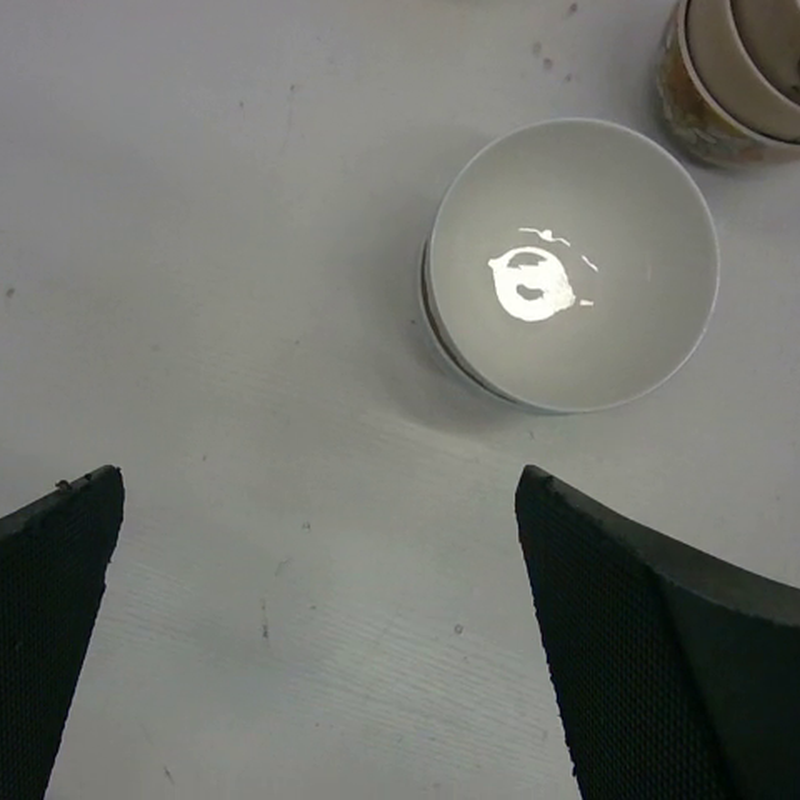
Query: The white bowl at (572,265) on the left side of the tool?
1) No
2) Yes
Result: 1)
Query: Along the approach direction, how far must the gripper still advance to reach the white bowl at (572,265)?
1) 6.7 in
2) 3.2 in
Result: 1)
